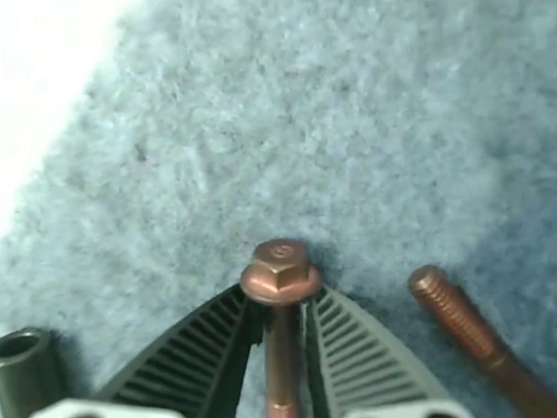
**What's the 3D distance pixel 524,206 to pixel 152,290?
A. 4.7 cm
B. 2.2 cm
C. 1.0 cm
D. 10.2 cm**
D. 10.2 cm

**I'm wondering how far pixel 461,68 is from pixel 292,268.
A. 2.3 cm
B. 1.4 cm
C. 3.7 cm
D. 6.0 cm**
D. 6.0 cm

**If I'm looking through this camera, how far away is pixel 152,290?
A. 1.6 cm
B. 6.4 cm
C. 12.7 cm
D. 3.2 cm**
C. 12.7 cm

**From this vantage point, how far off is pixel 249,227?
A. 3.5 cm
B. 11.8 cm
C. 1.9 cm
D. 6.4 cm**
B. 11.8 cm

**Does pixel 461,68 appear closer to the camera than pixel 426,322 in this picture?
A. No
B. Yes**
B. Yes

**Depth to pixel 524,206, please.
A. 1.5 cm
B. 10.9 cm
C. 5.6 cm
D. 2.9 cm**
B. 10.9 cm

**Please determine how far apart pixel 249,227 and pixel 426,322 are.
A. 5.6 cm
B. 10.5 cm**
A. 5.6 cm

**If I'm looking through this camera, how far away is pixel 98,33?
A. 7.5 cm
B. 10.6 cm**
B. 10.6 cm

